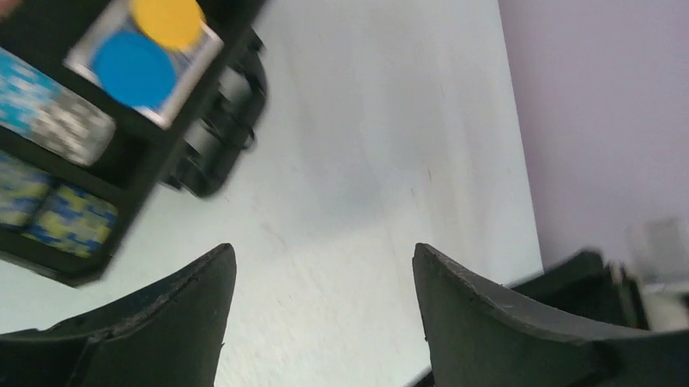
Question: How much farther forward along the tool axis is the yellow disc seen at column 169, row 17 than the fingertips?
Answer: around 19.3 centimetres

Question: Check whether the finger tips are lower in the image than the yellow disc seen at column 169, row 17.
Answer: yes

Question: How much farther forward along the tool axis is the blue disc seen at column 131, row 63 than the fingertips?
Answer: around 15.3 centimetres

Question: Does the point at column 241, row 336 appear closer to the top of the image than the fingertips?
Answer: no

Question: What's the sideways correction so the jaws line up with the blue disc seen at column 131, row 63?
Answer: left 13.1 centimetres

